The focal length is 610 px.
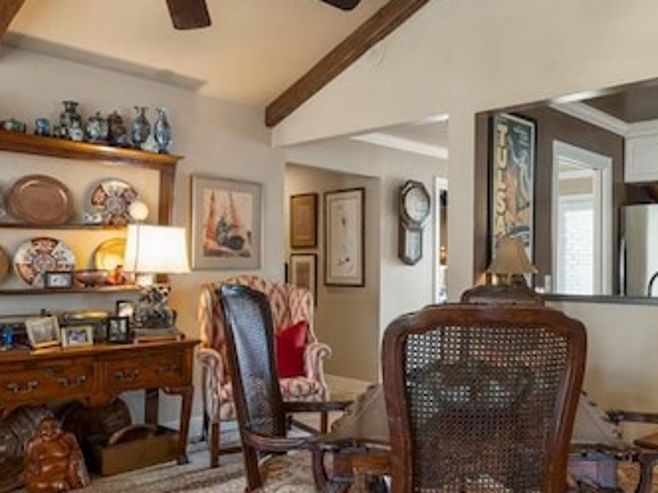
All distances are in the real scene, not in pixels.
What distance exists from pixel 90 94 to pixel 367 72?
1850 millimetres

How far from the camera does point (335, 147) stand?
561 centimetres

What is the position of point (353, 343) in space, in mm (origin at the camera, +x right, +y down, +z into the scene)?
(280, 977, 6148)

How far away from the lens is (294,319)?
4564 millimetres

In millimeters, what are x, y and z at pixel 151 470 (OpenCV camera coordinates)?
(-1069, 1407, 4077)

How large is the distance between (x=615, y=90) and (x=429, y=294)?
11.9 feet

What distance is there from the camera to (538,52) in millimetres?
3221

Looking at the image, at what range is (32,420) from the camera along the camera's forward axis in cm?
407

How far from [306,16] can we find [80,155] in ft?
5.59

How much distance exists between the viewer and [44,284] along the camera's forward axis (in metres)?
4.13

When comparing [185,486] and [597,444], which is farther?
[185,486]

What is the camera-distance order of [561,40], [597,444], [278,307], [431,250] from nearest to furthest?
[597,444] < [561,40] < [278,307] < [431,250]

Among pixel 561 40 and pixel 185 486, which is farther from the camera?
pixel 185 486

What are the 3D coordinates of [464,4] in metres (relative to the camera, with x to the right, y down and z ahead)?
(0.85, -1.49, 3.67)

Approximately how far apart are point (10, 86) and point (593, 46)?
348 cm

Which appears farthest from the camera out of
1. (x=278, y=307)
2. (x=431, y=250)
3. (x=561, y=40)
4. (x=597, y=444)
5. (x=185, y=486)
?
(x=431, y=250)

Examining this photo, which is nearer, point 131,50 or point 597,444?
point 597,444

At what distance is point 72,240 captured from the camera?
437 centimetres

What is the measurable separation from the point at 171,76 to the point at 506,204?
258 centimetres

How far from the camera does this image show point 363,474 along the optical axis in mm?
1664

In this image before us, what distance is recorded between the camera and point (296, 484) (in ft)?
6.82

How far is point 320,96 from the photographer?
4.82 metres

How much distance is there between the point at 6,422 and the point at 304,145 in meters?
2.84
